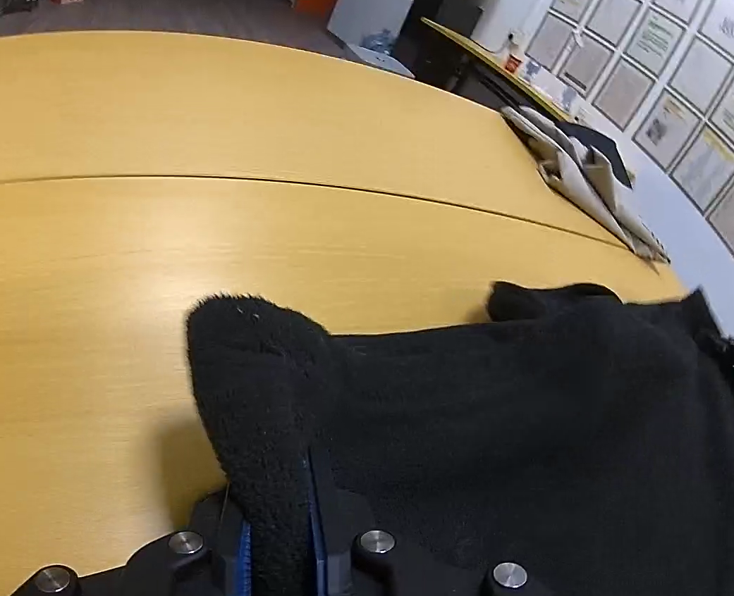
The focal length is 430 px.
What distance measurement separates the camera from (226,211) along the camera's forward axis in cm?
27.9

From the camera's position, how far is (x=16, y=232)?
0.20 m

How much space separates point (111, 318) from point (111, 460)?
0.07 meters

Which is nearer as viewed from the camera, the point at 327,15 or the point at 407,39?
the point at 407,39

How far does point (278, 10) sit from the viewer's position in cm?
416.0

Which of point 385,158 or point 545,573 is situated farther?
point 385,158

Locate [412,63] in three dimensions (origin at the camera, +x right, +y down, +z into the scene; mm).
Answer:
(349, -1496, 2509)

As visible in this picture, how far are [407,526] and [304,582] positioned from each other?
0.290ft

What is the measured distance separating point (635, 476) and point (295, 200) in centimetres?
29.2

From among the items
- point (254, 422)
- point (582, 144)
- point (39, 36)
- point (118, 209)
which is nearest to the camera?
point (254, 422)

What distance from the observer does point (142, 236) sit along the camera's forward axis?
0.768 ft

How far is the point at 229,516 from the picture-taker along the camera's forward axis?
8.2 centimetres

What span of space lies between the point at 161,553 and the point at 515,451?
0.564ft

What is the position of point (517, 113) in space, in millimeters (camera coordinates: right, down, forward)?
(331, -389, 832)

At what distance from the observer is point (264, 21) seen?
3.59 metres

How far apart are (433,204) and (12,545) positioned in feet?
1.31

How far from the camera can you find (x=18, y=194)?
21.4 cm

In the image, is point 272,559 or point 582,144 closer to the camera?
point 272,559

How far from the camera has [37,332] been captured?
0.17m

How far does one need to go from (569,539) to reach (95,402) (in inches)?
9.10

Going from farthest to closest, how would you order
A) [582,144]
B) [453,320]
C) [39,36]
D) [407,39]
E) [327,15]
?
[327,15], [407,39], [582,144], [39,36], [453,320]

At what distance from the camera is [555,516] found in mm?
180

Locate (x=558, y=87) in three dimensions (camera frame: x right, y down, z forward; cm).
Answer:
(97.5, -102.9, 182.0)
